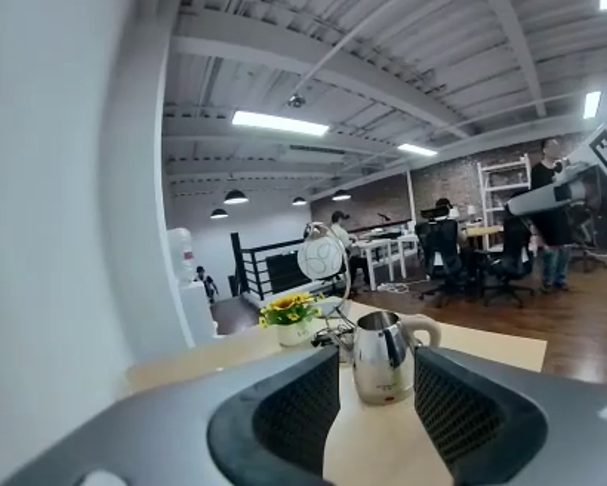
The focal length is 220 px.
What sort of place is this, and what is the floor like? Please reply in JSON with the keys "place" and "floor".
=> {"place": "open office or workshop", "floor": "dark brown, wood-look"}
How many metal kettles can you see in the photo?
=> There is one metal kettle.
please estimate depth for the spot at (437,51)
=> ~5.7 ft.
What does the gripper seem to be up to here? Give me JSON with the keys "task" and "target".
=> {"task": "reaching to grasp an object", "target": "shiny metal kettle"}
